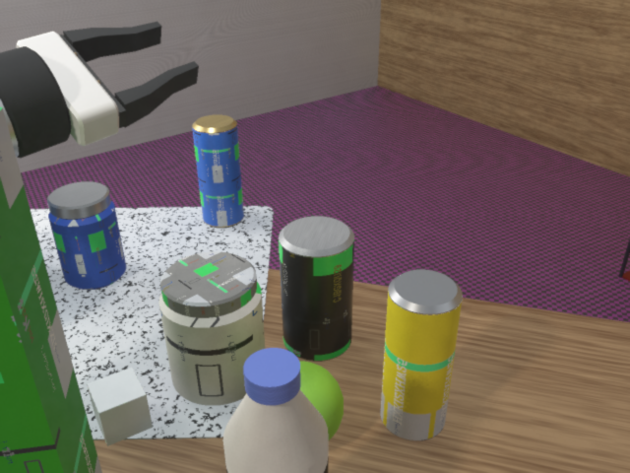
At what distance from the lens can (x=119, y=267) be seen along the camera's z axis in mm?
682

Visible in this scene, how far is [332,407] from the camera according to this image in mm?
465

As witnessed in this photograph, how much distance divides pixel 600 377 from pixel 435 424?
0.176 m

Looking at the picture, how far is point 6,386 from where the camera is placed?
0.981 feet

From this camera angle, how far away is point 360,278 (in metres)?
2.260

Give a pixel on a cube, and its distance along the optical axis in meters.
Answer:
[120, 406], 0.482 meters

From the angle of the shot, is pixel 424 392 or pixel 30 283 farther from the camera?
pixel 424 392

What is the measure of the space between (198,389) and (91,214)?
231 mm

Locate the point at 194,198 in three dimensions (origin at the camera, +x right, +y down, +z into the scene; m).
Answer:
(-0.546, -0.172, 2.818)

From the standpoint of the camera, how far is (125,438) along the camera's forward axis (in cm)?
49.9

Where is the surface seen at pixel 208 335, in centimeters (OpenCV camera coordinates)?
(-8.3, 7.7, 48.3)

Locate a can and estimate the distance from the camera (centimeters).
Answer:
(419,353), 44.6 centimeters

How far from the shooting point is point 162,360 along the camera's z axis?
579mm

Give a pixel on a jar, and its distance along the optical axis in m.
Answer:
[211, 325], 0.480 m

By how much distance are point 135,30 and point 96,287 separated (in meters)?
0.284

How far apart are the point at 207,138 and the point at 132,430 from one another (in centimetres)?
35.2

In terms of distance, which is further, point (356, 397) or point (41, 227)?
point (41, 227)

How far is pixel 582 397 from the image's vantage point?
21.11 inches

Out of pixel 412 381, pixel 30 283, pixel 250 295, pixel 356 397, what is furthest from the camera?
pixel 356 397

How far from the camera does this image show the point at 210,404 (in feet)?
1.709
